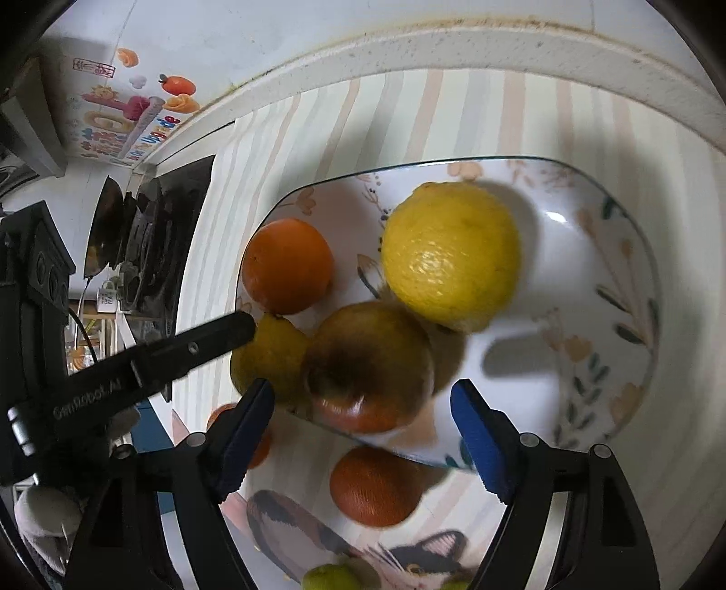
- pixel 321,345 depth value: 0.118 m
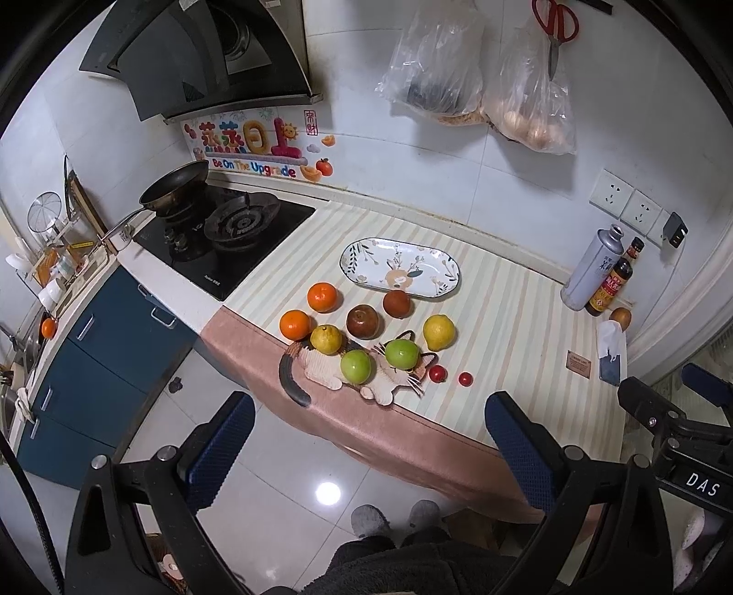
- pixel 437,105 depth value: 0.389 m
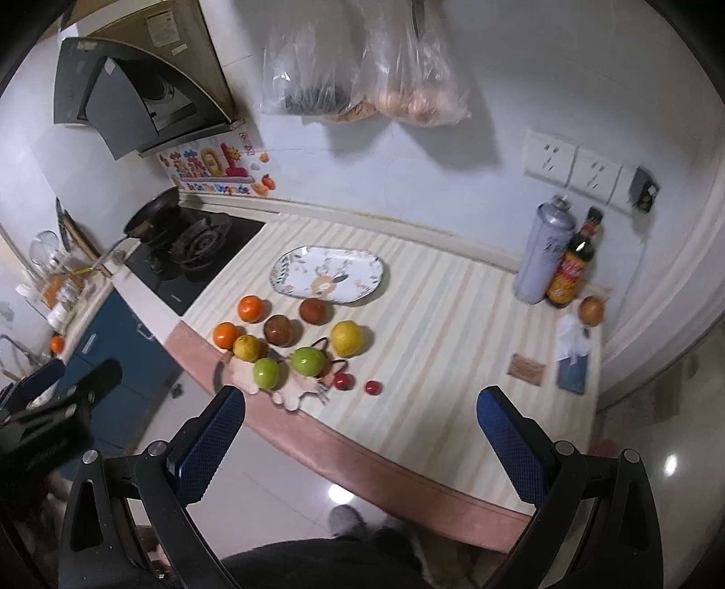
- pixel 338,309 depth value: 0.601 m
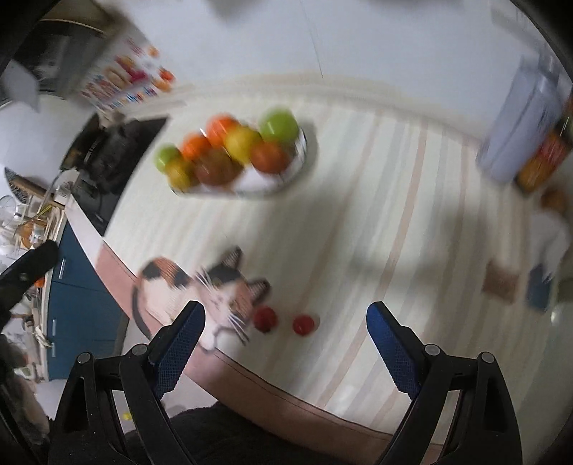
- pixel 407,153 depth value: 0.285 m
